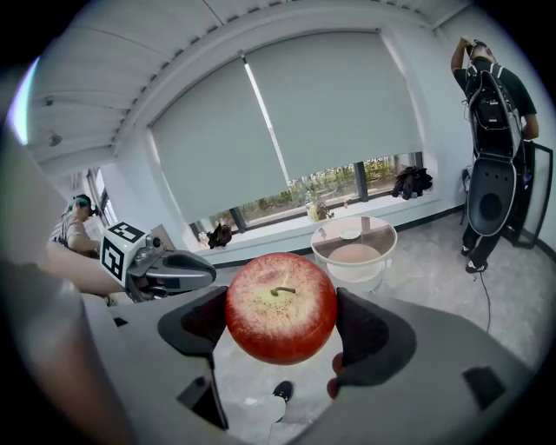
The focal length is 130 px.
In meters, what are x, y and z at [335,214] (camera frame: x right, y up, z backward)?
(0.694, 0.119, -1.536)

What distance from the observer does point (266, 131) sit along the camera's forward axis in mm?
1340

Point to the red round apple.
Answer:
(281, 308)

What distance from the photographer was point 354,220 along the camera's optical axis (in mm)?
1170

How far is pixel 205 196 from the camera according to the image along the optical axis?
1.80 m

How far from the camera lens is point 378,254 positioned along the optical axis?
2.320 ft

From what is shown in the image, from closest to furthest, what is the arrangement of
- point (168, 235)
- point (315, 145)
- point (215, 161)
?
point (315, 145) → point (215, 161) → point (168, 235)

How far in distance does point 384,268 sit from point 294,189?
1.40 metres

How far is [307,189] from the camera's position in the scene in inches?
69.09

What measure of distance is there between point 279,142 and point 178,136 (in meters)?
1.54

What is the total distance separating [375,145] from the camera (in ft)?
3.96

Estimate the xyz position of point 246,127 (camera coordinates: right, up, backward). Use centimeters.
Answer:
(-39.5, 115.8, -134.1)

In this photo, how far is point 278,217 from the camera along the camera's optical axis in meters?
1.91

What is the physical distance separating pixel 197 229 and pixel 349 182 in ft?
8.76

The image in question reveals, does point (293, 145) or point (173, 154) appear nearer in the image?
point (293, 145)

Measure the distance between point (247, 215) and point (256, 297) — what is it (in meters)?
2.05

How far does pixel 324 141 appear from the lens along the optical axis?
1300mm

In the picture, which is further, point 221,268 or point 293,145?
point 221,268
